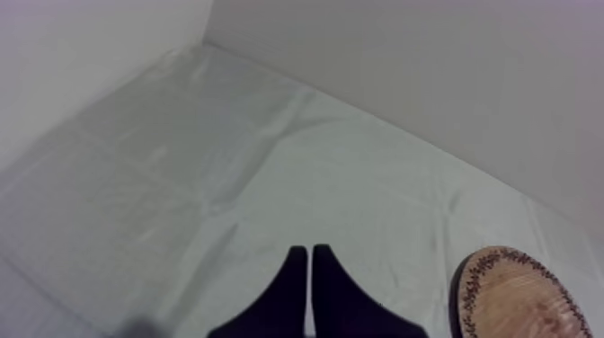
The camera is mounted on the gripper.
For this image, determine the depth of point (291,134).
53.0 cm

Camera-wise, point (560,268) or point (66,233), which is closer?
point (66,233)

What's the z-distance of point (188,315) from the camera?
26.9 cm

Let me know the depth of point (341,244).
39.3 cm

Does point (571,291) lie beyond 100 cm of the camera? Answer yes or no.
no

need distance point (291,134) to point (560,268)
54.8 cm

